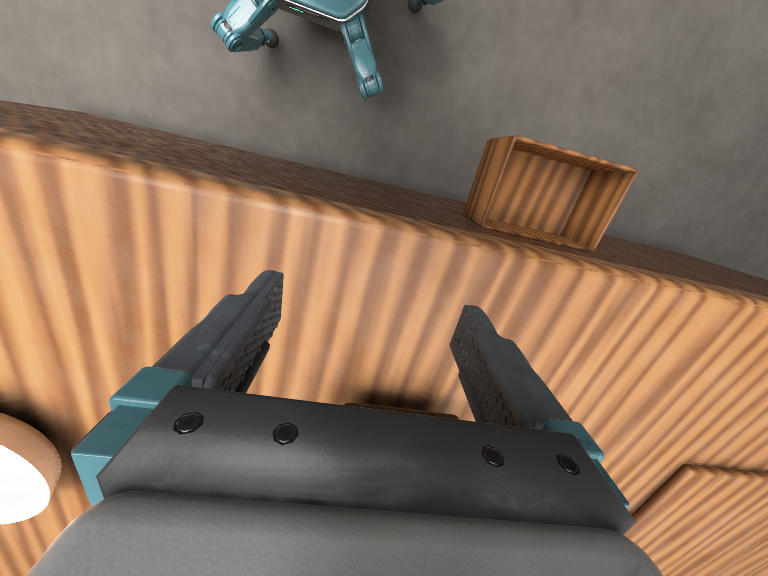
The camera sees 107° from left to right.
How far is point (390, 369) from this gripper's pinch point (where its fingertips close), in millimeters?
246

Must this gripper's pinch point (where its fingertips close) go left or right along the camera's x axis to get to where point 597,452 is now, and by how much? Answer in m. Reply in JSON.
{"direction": "right", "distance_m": 0.065}

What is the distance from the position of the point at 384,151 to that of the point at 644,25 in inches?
37.61

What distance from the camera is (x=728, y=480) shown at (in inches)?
20.24

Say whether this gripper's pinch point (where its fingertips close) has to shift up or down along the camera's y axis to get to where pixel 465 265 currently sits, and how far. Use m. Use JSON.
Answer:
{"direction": "up", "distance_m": 0.038}

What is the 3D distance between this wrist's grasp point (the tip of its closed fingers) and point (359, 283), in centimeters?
17.2

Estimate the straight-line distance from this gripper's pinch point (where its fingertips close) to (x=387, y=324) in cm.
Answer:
19.8

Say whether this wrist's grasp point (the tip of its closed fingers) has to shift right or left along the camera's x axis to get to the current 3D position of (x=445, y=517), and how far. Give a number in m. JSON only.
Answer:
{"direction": "right", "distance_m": 0.017}

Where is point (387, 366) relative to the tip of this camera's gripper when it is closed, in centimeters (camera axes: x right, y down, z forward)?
(1.1, 9.2, 22.4)

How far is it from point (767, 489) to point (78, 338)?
3.770 ft

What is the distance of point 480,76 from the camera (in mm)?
986

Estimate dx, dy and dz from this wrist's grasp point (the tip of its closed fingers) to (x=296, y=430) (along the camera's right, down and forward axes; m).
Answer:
(-0.011, 0.016, -0.097)

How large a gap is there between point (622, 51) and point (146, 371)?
59.85 inches

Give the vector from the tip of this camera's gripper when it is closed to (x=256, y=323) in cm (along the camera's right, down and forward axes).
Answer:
(-4.0, 0.0, -5.0)

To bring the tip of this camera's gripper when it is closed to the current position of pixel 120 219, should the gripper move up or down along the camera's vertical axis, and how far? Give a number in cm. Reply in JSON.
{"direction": "up", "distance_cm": 8.0}

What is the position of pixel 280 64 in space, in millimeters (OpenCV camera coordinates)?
(-343, -741, 939)

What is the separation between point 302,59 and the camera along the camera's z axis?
3.072 feet

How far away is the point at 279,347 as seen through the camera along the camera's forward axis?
1.159ft

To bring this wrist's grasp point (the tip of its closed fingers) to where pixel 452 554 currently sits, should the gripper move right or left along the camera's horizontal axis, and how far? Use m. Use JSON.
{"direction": "right", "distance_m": 0.016}

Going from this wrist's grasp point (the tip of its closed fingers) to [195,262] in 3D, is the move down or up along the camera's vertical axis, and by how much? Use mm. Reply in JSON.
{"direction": "up", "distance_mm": 40}
